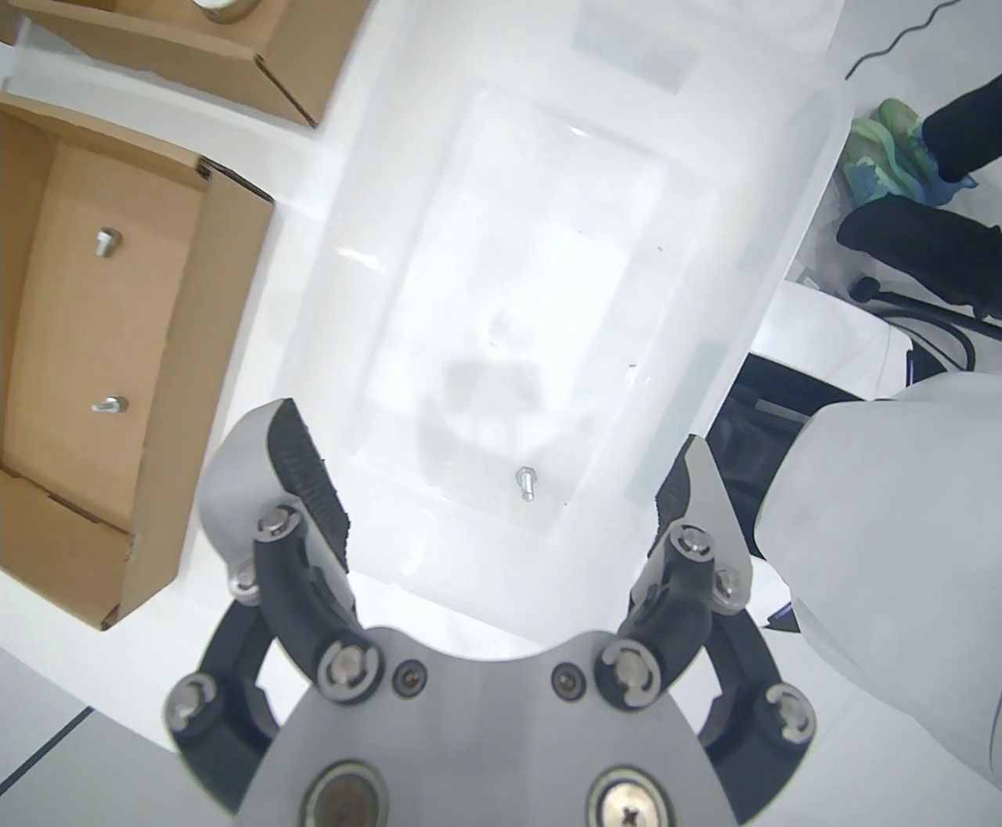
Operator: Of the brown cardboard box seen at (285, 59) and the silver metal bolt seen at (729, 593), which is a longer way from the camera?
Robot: The brown cardboard box.
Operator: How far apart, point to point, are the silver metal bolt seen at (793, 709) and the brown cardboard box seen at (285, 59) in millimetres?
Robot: 321 millimeters.
